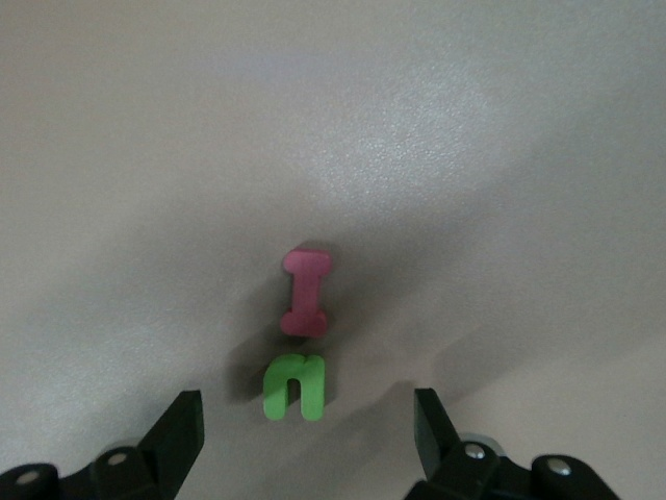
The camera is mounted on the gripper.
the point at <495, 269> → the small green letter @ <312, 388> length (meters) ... 0.084
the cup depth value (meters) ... not visible
